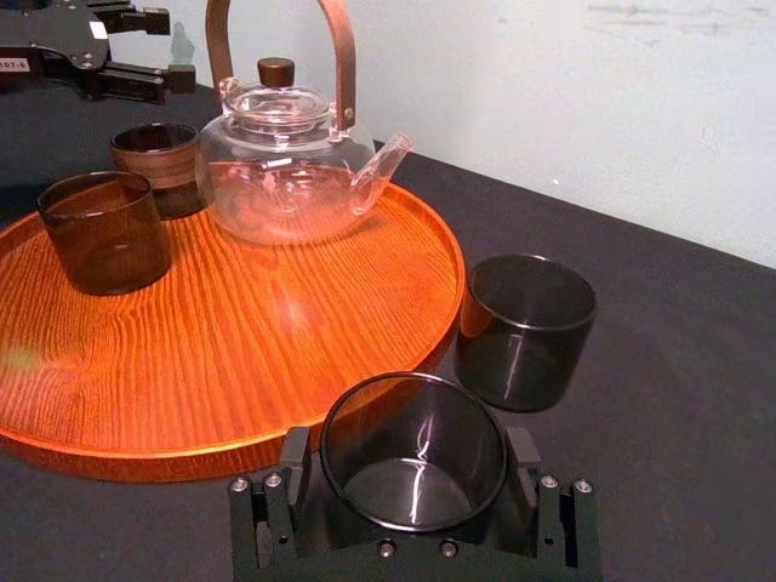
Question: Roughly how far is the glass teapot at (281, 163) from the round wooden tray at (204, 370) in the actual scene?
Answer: around 15.4 centimetres

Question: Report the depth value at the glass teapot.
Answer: around 33.2 centimetres

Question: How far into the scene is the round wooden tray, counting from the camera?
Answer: around 26.3 centimetres

